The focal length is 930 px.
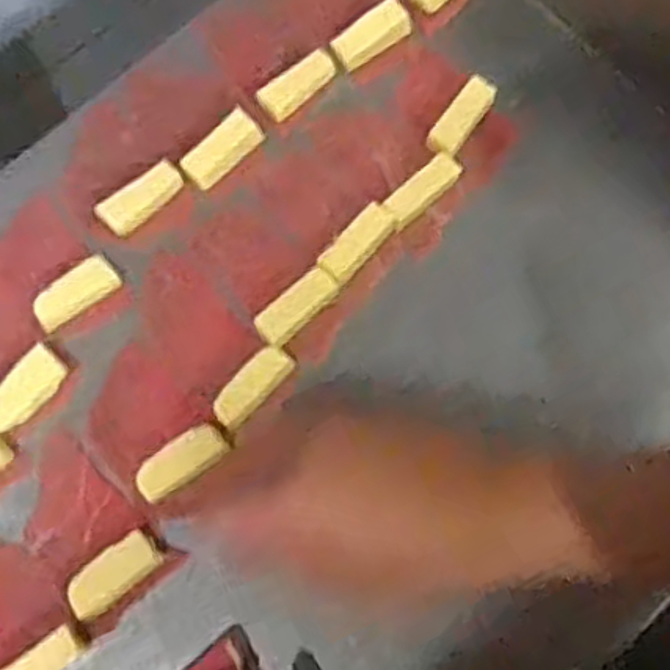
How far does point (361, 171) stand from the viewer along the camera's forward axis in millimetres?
543

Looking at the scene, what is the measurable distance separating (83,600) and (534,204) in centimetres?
32.1

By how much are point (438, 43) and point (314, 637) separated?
0.348m

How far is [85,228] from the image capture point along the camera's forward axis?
0.543m

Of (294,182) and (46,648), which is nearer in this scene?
(46,648)

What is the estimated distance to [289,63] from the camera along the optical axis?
0.562 metres

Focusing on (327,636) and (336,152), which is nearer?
(327,636)

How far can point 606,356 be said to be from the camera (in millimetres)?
512

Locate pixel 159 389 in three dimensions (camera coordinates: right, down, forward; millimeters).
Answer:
(-96, 30, 523)

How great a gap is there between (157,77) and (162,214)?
0.285 ft

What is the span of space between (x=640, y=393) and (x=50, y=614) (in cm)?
33.2

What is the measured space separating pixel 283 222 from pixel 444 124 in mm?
108

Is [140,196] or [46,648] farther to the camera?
[140,196]

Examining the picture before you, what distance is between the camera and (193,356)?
52.8 cm

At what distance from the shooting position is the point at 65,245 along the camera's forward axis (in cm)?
54.3

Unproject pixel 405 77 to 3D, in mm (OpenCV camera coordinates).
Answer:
(43, -156, 561)

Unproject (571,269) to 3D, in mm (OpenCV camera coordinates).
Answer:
(135, -38, 524)

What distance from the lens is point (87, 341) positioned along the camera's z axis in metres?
0.523

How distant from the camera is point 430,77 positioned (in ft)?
1.838

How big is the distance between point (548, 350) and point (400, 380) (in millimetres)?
84

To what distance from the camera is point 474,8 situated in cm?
55.9
